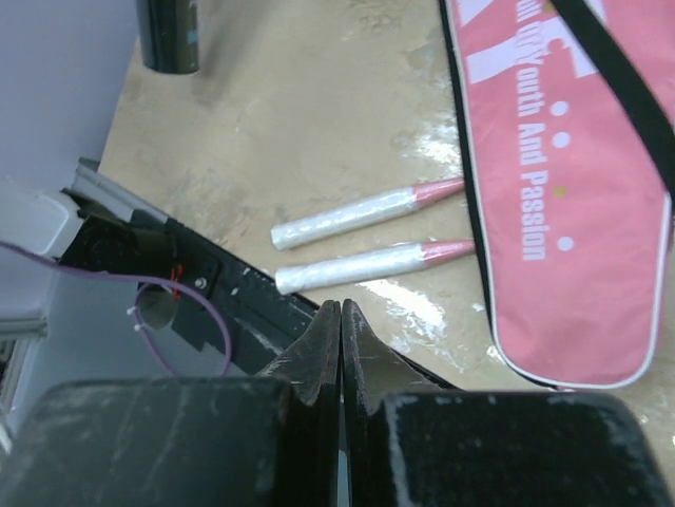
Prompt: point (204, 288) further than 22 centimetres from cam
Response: yes

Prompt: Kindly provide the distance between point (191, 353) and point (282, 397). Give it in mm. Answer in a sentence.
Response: From point (191, 353) to point (282, 397) it is 537 millimetres.

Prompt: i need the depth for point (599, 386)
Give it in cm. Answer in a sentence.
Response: Point (599, 386) appears at a camera distance of 27.3 centimetres.

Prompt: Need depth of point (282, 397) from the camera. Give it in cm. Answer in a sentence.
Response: Point (282, 397) appears at a camera distance of 3.7 centimetres.

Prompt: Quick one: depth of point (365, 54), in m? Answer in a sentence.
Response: Point (365, 54) appears at a camera distance of 0.428 metres.

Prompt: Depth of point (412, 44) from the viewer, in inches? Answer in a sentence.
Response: In this image, the depth of point (412, 44) is roughly 15.8 inches.

